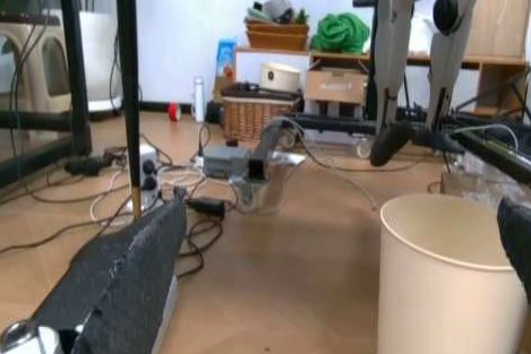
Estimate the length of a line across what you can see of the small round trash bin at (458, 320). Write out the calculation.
Actual size ~ 19.1 cm
Opposite edges: (378, 318), (522, 322)
Size in the image = sqrt((522 - 378)**2 + (322 - 318)**2) = 144 px
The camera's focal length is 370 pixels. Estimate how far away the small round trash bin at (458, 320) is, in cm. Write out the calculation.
Depth = focal length * actual size / size in the image = 370 * 19.1 / 144 = 49.1 cm
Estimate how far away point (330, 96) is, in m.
2.005
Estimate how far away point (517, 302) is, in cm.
45.9
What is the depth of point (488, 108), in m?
2.318
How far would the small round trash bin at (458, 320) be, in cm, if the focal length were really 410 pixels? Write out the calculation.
Depth = focal length * actual size / size in the image = 410 * 19.1 / 144 = 54.4 cm
